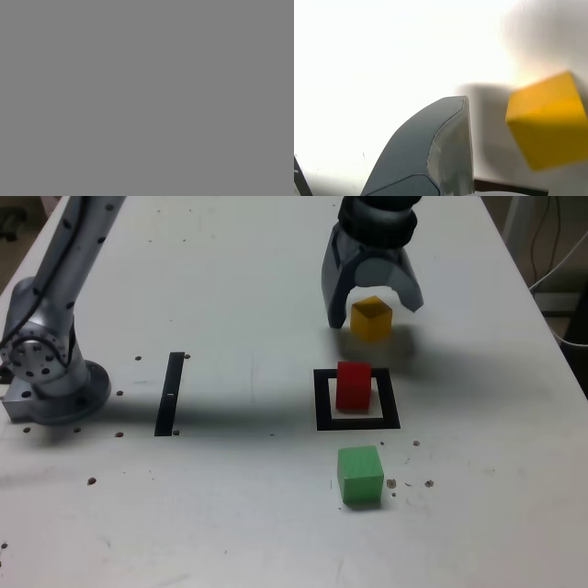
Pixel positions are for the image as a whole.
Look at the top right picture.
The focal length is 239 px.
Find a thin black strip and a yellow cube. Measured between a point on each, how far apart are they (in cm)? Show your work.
Thin black strip: at (294, 164), depth ≈ 27.0 cm
Yellow cube: at (552, 121), depth ≈ 12.9 cm
Offset across the image ≈ 24.8 cm
Depth offset = 27.0 − 12.9 = 14.1 cm
Straight-line distance = √(offset across the image² + depth offset²) = √(24.8² + 14.1²) = 28.5 cm
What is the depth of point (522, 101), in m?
0.144
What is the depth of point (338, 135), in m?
0.229
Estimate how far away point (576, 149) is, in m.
0.134
